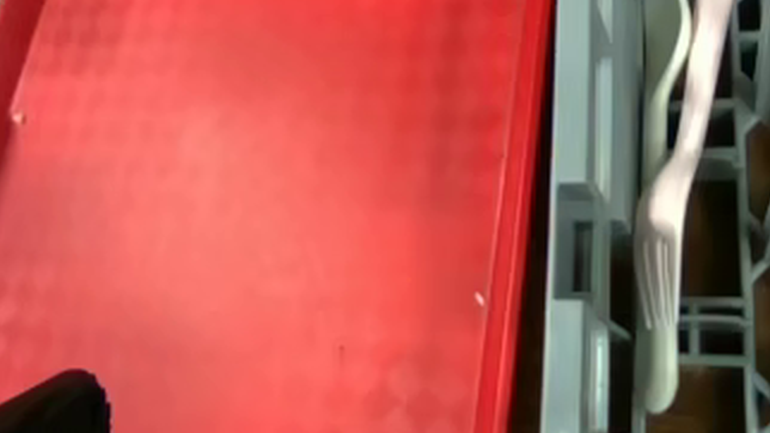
Q1. Operator question: is the red tray at pixel [271, 106] on the right of the gripper? Write 1 for yes and 0 for no.
A1. 0

Q2. What depth would a depth sensor at the camera report for the rack at pixel [579, 180]? [m]
A2. 0.197

Q3. What direction, left or right, puts the gripper in line with the rack at pixel [579, 180]?
A3. right

Q4. Forward gap along the gripper's pointing direction between gripper tips and the red tray at pixel [271, 106]? [m]
A4. 0.253

